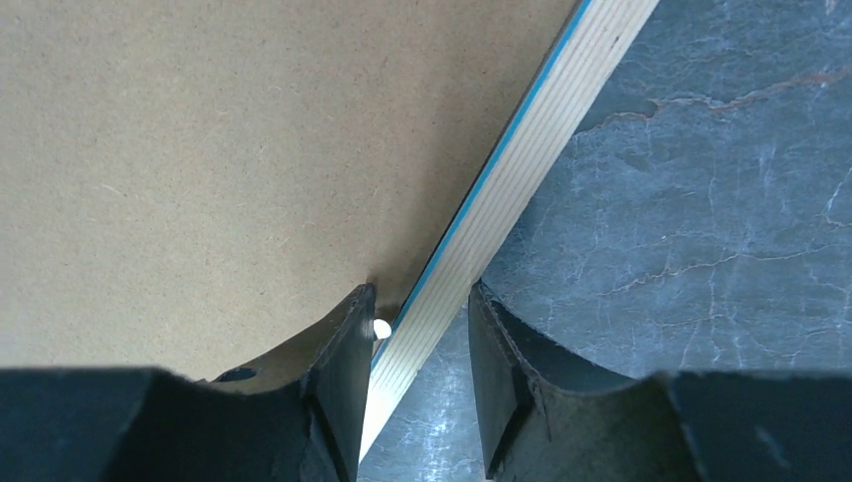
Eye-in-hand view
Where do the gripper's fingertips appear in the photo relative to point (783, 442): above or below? above
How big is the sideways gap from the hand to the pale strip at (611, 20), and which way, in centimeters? 4.9 centimeters to the right
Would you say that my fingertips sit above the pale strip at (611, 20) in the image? no
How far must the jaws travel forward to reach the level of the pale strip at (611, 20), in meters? 0.030 meters
